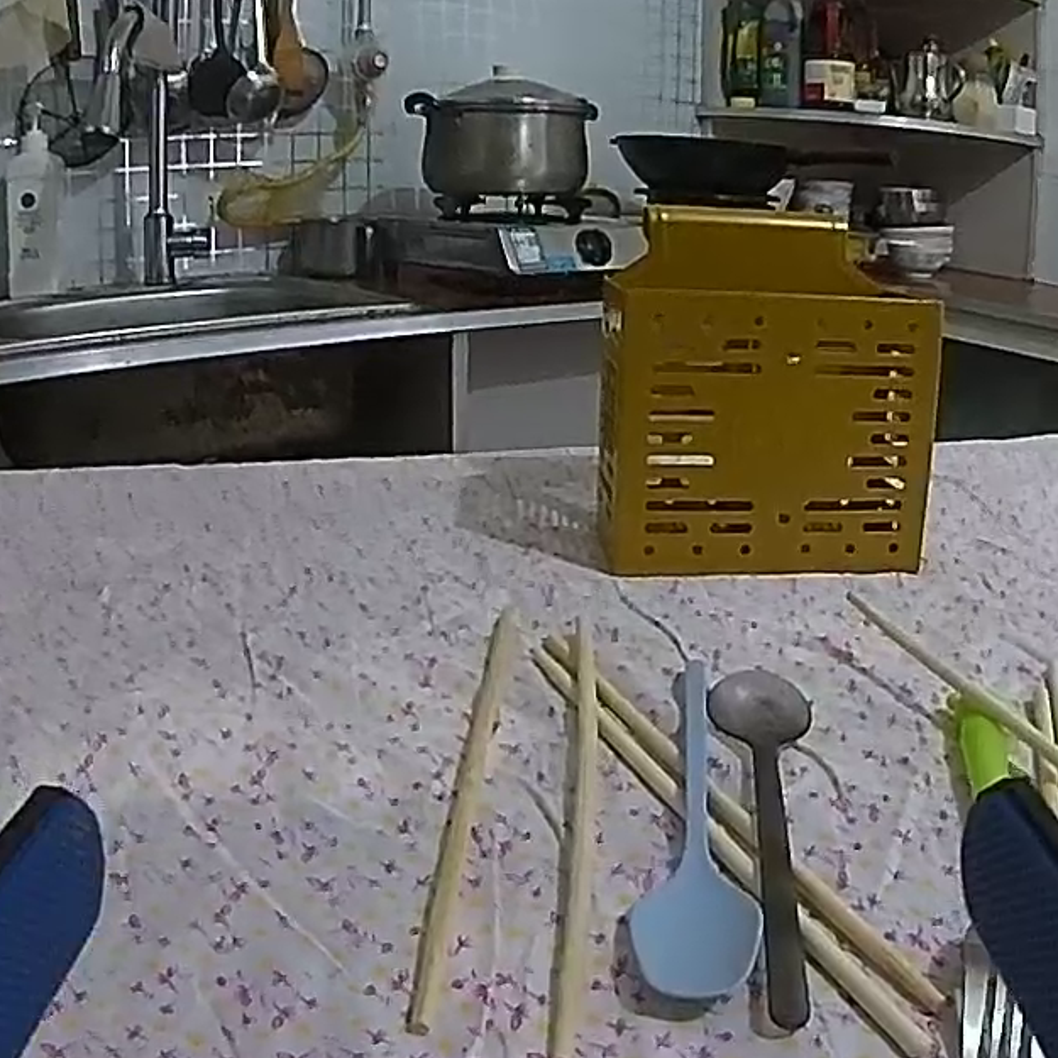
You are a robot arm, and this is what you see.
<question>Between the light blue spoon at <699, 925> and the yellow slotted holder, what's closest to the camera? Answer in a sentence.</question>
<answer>Of the light blue spoon at <699, 925> and the yellow slotted holder, the one in front from the camera's view is the light blue spoon.</answer>
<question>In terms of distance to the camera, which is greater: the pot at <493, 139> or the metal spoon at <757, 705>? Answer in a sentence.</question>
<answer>Of the pot at <493, 139> and the metal spoon at <757, 705>, the camera is farther from the pot.</answer>
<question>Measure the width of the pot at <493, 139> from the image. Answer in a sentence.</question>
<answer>For the pot at <493, 139>, the width is 22.8 cm.</answer>
